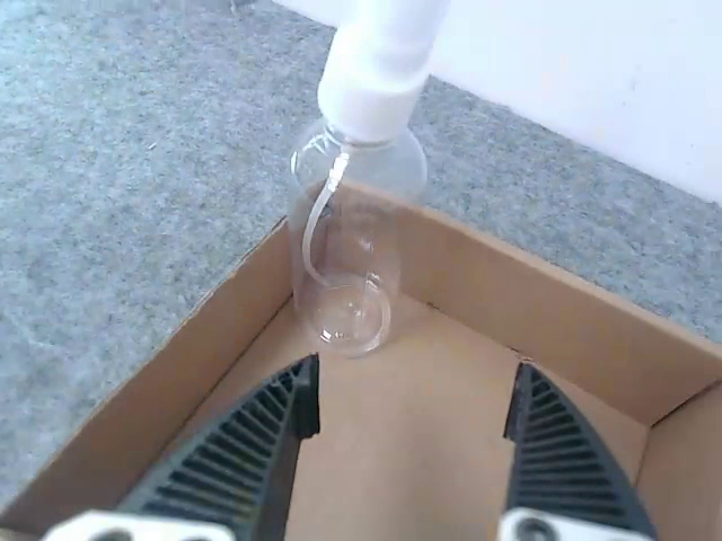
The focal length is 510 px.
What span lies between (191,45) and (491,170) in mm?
205

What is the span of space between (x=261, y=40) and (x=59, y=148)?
0.470 ft

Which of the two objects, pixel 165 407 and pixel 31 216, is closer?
pixel 165 407

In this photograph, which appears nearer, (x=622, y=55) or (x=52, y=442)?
(x=52, y=442)

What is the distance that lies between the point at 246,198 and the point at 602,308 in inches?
6.74

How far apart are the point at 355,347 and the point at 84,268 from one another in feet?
0.409

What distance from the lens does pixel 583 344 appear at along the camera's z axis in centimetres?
19.4

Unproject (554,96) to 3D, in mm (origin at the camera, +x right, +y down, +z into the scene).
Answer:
(102, -98, 286)

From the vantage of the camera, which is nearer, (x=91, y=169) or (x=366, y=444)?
(x=366, y=444)

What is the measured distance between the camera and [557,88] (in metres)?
0.280

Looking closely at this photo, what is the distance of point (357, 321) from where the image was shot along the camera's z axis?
0.714 ft

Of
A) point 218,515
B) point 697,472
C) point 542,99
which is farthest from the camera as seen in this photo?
point 542,99

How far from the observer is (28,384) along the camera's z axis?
19.3 cm

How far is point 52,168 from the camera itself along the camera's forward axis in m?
0.255

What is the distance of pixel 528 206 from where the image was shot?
269mm

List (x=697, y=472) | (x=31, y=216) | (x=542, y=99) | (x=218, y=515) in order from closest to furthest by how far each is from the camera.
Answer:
(x=218, y=515)
(x=697, y=472)
(x=31, y=216)
(x=542, y=99)

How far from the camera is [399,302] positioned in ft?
0.747

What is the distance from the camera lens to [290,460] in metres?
0.106

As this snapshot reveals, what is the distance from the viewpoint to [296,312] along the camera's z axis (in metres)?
0.218

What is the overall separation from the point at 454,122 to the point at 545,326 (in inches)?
5.92

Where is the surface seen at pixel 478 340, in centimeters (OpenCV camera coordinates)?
(4.6, 3.0, 21.9)

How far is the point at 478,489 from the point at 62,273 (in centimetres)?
19.4

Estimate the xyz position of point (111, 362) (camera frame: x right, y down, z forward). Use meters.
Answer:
(-0.103, 0.036, 0.201)
